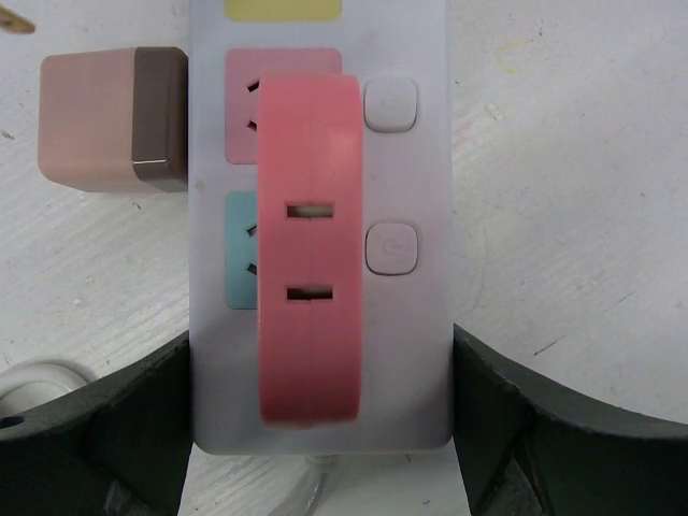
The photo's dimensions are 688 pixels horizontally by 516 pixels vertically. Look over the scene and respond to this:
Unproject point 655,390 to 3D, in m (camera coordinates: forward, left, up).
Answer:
(0.143, -0.105, -0.045)

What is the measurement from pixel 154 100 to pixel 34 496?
99 millimetres

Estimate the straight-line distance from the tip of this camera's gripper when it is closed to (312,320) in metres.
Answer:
0.06

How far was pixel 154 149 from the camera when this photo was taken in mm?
119

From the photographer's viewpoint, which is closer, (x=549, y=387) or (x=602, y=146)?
(x=549, y=387)

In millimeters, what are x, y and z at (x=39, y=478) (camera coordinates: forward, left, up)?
(64, 48, -33)

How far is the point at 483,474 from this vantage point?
0.10 meters

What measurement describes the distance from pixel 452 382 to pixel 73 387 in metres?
0.13

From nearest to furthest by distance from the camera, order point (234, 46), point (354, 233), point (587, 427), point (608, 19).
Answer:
point (587, 427)
point (354, 233)
point (234, 46)
point (608, 19)

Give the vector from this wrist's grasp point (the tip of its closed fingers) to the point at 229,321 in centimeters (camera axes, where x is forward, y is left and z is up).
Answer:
(-3.7, 2.4, 0.8)

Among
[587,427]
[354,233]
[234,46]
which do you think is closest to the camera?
[587,427]

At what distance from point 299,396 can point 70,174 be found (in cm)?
9.7

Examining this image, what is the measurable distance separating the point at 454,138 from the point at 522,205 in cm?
3.3

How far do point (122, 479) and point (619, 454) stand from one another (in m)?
0.09

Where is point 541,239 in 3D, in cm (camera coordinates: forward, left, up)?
(14.1, -6.4, 0.8)

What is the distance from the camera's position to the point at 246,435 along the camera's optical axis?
110 mm

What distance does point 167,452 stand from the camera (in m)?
0.11

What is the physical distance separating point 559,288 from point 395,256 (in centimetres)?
6.7

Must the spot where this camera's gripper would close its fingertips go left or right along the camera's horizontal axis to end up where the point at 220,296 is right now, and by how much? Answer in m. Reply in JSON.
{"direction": "left", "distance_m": 0.026}

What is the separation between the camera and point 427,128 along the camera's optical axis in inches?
4.46

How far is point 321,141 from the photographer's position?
8.5 cm

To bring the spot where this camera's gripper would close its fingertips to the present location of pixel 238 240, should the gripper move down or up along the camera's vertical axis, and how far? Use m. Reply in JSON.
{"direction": "up", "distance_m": 0.030}

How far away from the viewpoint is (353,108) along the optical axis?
8.7cm

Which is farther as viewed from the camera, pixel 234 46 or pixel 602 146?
pixel 602 146

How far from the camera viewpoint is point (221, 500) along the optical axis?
145mm

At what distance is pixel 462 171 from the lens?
5.53 inches

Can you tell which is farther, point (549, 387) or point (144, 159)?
point (144, 159)
